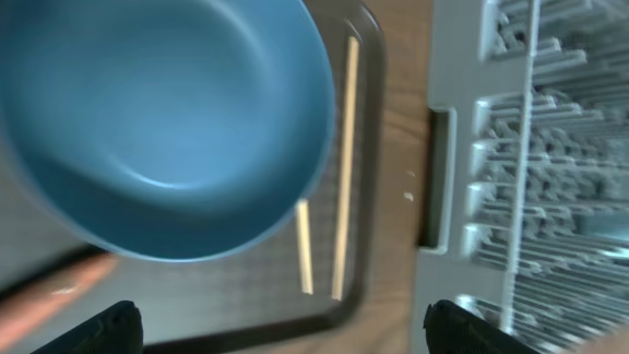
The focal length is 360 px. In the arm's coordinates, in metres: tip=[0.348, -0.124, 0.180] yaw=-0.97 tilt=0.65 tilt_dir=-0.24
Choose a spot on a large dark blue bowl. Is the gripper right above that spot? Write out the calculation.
Large dark blue bowl: pixel (166, 101)
Spot straight below the gripper: (164, 238)
Error right in the picture ≈ 0.007 m
Error up in the picture ≈ 0.092 m
Picture right, in the arm's axes = (cos(yaw), sin(yaw)) = (cos(-0.97), sin(-0.97)) = (0.565, -0.825)
Picture up, in the arm's axes = (-sin(yaw), cos(yaw)) = (0.825, 0.565)
Move = error right × picture right + error up × picture up = 0.007 × (0.565, -0.825) + 0.092 × (0.825, 0.565) = (0.080, 0.046) m
New position = tip + move = (0.348, -0.124) + (0.080, 0.046) = (0.428, -0.078) m
Length of the move = √(0.080² + 0.046²) = 0.092 m
Lined up (within 0.02 m)? 0.092 ≥ 0.02, so no
